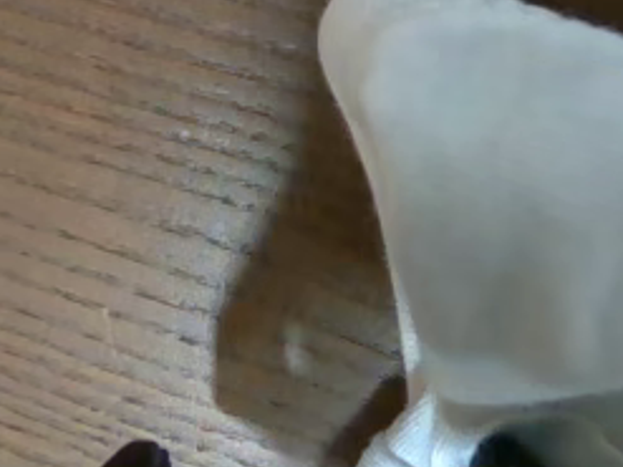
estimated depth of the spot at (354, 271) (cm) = 10.1
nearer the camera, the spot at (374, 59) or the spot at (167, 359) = spot at (374, 59)
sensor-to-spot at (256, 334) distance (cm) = 10.7
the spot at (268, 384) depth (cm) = 10.9
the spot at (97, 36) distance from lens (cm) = 9.9
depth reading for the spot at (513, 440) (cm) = 9.3
